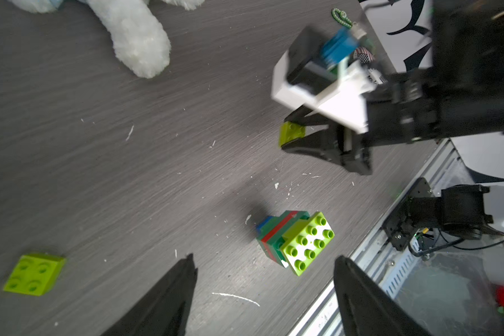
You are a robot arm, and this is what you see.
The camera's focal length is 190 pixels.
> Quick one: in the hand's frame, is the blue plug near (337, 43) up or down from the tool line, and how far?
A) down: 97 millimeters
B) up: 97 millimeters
B)
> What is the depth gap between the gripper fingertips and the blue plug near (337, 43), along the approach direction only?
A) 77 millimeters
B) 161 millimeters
A)
